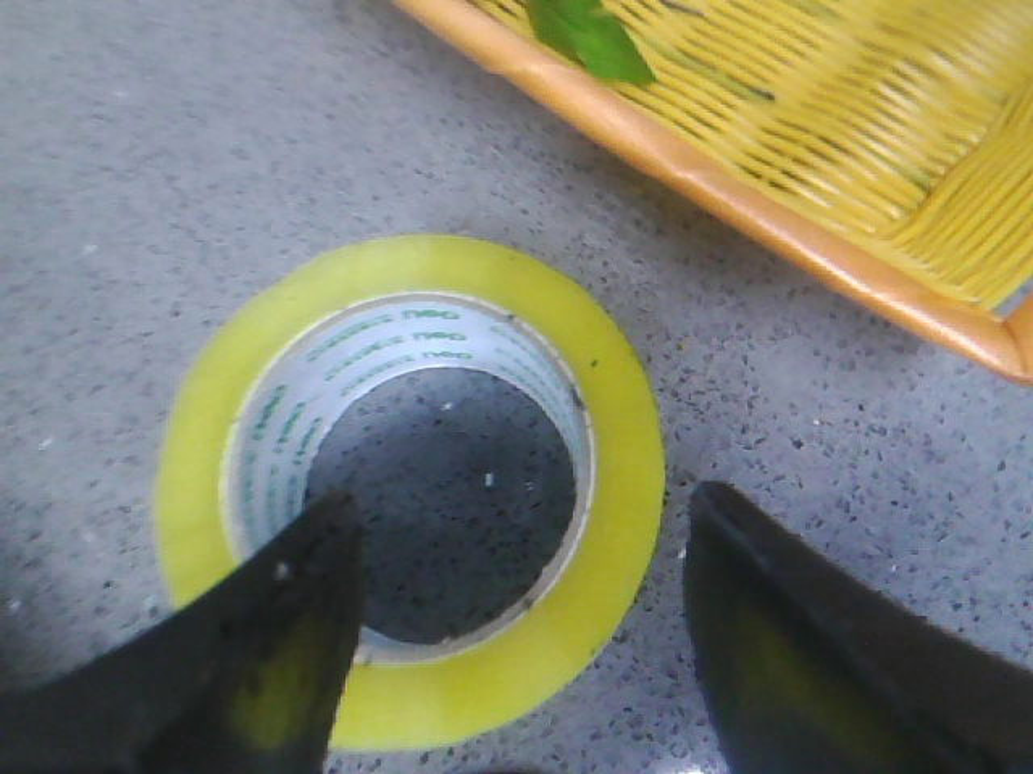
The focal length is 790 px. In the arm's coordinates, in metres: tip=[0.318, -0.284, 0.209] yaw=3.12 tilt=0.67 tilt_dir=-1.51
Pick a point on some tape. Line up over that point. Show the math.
Tape: at (381, 310)
Going straight down, the gripper lands at: (521, 587)
Offset right in the picture ≈ -0.033 m
Offset up in the picture ≈ 0.060 m
Picture right, in the arm's axes = (cos(yaw), sin(yaw)) = (cos(3.12), sin(3.12)) = (-1.000, 0.022)
Picture up, in the arm's axes = (-sin(yaw), cos(yaw)) = (-0.022, -1.000)
Move = offset right × picture right + offset up × picture up = -0.033 × (-1.000, 0.022) + 0.060 × (-0.022, -1.000) = (0.032, -0.061) m
Target = tip + move = (0.318, -0.284) + (0.032, -0.061) = (0.350, -0.345) m
Length of the move = √(0.032² + (-0.061)²) = 0.069 m
Lined up already (within 0.02 m)? 0.069 ≥ 0.02, so no
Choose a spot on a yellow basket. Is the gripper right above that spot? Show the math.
Yellow basket: at (856, 133)
Going straight down, the gripper lands at: (521, 587)
Offset right in the picture ≈ 0.092 m
Offset up in the picture ≈ 0.130 m
Picture right, in the arm's axes = (cos(yaw), sin(yaw)) = (cos(3.12), sin(3.12)) = (-1.000, 0.022)
Picture up, in the arm's axes = (-sin(yaw), cos(yaw)) = (-0.022, -1.000)
Move = offset right × picture right + offset up × picture up = 0.092 × (-1.000, 0.022) + 0.130 × (-0.022, -1.000) = (-0.095, -0.128) m
Target = tip + move = (0.318, -0.284) + (-0.095, -0.128) = (0.223, -0.412) m
Length of the move = √((-0.095)² + (-0.128)²) = 0.159 m
Lined up (within 0.02 m)? 0.159 ≥ 0.02, so no
